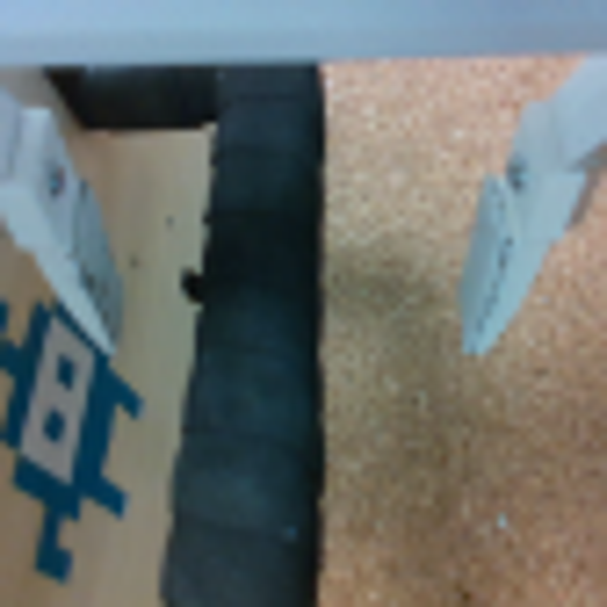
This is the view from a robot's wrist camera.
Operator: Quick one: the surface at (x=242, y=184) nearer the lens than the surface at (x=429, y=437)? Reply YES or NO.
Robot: YES
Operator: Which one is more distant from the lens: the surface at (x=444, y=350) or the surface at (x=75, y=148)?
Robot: the surface at (x=444, y=350)
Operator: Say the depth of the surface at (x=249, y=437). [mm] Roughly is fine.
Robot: 148 mm
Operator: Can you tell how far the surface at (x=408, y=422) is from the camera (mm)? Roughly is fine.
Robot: 304 mm
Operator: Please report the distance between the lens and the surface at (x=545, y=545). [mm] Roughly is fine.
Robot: 267 mm
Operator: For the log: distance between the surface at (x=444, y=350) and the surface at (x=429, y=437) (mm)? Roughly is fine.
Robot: 38 mm
